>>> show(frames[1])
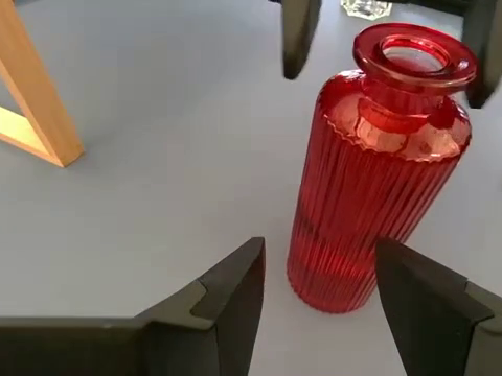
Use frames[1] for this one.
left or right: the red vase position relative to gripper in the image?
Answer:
right
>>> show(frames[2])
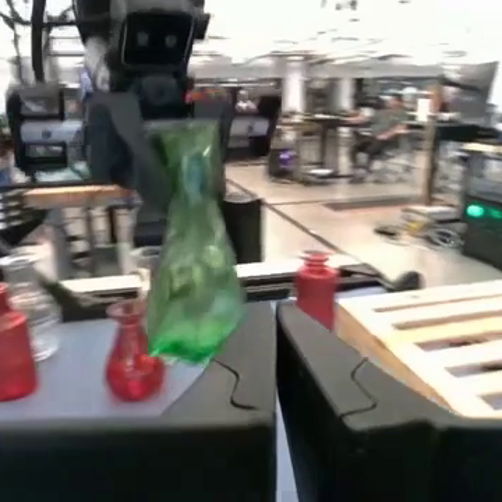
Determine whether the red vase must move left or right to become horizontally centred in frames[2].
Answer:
right
